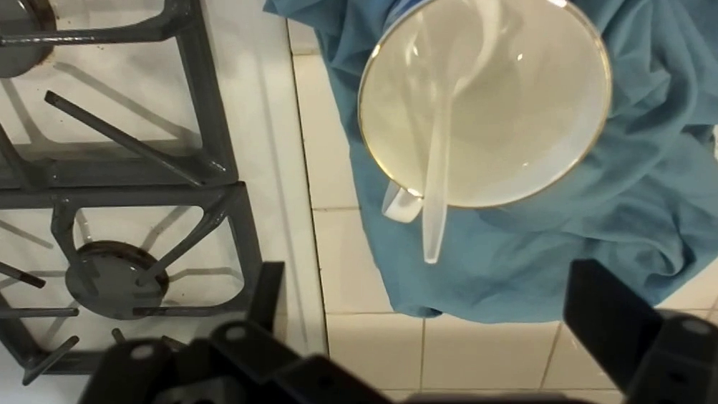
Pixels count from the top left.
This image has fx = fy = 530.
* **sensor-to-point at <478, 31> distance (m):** 0.227
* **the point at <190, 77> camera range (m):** 0.311
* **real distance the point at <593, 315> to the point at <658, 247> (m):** 0.227
